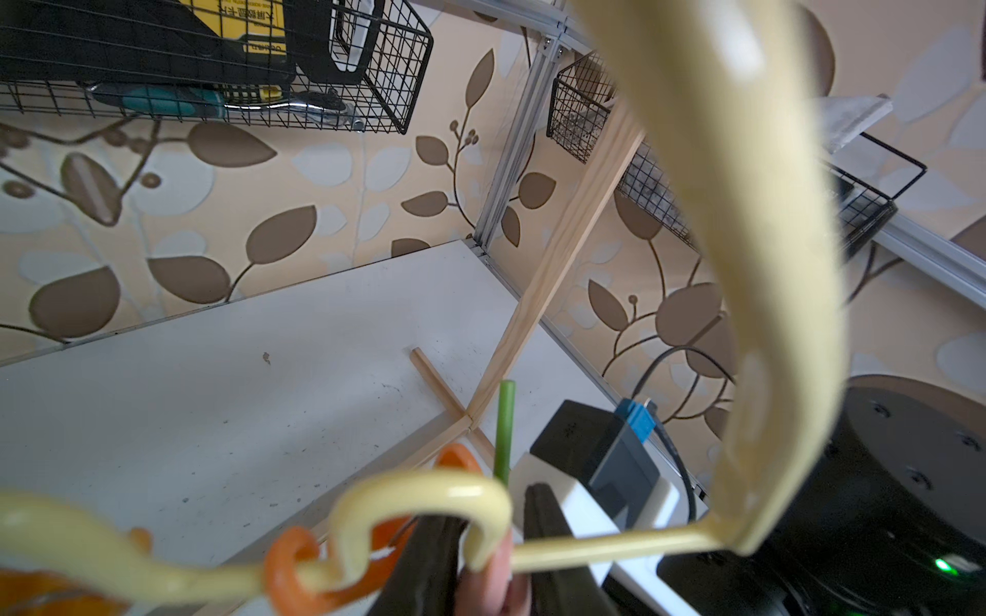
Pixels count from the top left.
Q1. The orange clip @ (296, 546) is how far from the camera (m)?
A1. 0.080 metres

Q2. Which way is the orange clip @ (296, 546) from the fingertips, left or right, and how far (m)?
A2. 0.046 metres left

